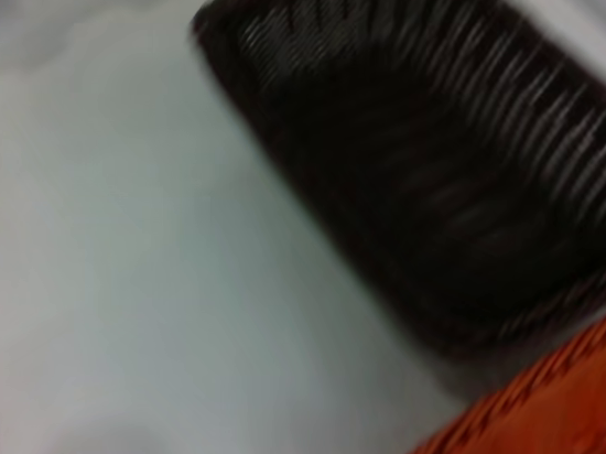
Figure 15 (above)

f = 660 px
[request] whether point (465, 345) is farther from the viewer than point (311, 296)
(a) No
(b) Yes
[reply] (a) No
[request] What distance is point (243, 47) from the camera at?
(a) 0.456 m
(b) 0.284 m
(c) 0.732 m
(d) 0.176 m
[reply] (a) 0.456 m
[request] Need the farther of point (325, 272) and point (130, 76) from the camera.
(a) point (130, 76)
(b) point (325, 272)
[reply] (a) point (130, 76)
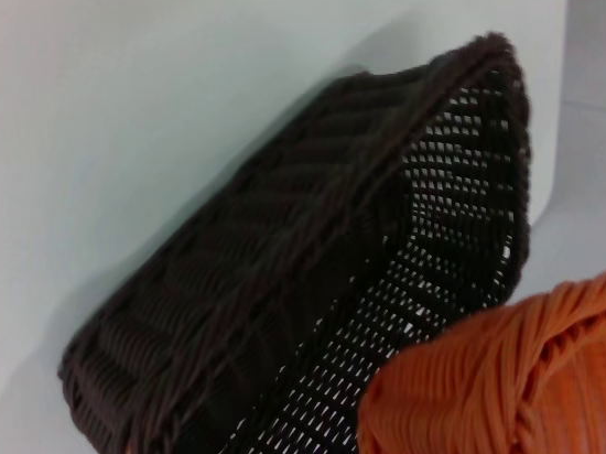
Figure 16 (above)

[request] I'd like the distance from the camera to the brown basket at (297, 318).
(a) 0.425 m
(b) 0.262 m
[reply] (a) 0.425 m
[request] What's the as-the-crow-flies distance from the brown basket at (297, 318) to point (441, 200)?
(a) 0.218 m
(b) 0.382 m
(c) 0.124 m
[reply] (c) 0.124 m
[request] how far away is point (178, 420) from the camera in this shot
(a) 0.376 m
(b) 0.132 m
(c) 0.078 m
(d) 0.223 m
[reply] (d) 0.223 m
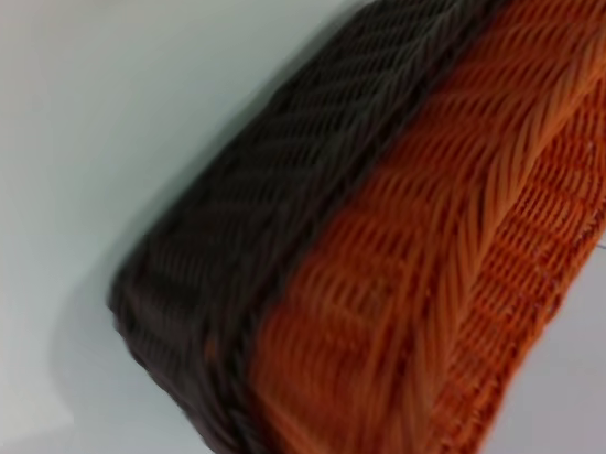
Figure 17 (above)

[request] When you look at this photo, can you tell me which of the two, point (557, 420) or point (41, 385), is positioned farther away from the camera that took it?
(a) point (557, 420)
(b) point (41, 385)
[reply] (a) point (557, 420)
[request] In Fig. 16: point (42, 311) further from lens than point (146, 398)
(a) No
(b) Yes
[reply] (b) Yes
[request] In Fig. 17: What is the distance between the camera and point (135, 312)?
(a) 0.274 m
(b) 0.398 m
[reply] (a) 0.274 m
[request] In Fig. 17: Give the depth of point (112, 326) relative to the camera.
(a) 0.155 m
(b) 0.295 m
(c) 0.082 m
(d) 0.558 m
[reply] (b) 0.295 m
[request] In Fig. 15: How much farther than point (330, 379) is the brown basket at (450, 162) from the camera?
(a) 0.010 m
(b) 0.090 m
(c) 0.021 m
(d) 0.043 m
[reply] (b) 0.090 m
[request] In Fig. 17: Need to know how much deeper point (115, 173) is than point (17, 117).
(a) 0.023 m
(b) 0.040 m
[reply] (b) 0.040 m
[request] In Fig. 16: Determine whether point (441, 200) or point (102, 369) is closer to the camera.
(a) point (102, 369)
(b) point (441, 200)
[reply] (a) point (102, 369)
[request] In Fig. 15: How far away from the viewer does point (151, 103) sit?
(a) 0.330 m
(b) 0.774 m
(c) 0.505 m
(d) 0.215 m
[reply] (c) 0.505 m
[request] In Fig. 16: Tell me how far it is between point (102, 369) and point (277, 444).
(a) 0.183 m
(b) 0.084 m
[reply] (a) 0.183 m
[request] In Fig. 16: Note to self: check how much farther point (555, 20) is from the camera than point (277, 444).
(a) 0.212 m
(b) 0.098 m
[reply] (a) 0.212 m
